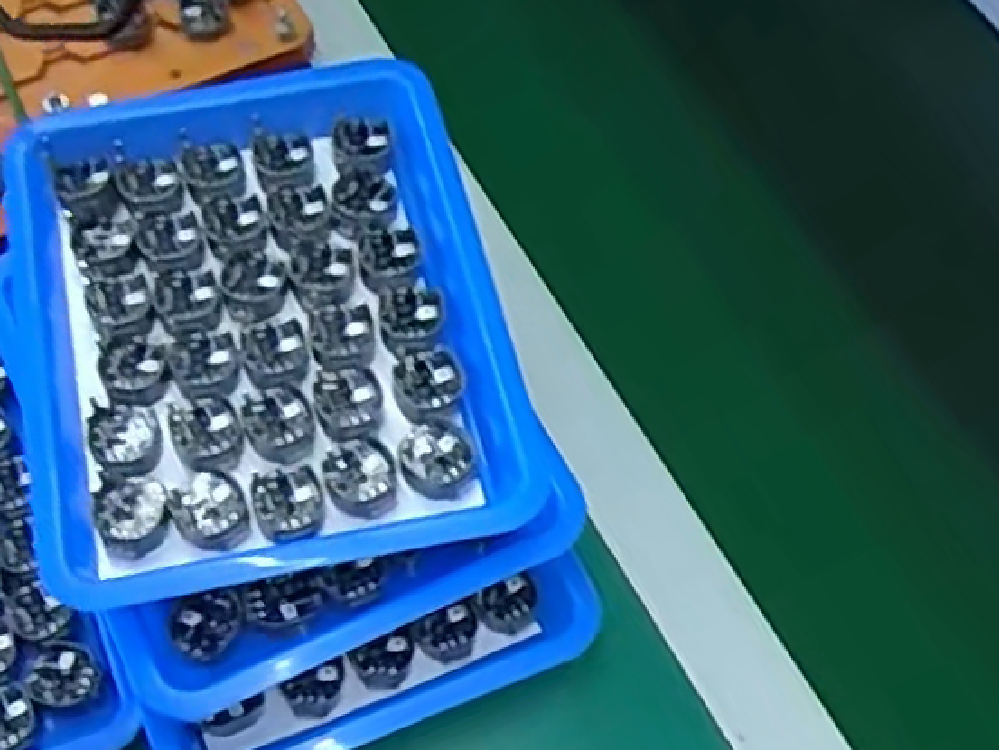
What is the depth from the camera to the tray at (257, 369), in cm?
43.2
